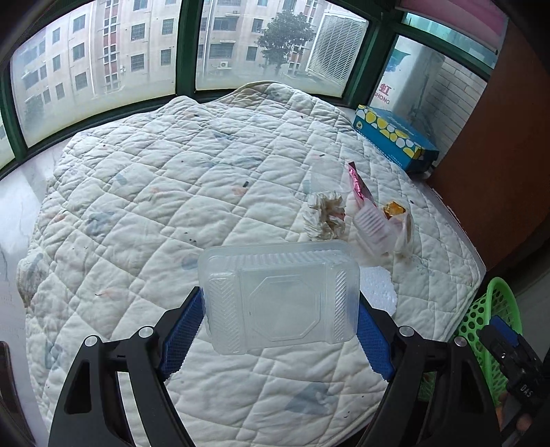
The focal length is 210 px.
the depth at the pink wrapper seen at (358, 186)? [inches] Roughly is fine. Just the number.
11
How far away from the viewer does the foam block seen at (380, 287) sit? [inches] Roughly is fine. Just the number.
8
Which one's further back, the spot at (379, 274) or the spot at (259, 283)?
spot at (379, 274)
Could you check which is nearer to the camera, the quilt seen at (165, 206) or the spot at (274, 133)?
quilt seen at (165, 206)
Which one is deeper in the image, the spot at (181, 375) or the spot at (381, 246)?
spot at (381, 246)
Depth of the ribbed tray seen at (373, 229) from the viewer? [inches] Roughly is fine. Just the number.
8
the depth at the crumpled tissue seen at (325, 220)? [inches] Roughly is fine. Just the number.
9
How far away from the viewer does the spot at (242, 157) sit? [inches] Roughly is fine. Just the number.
14
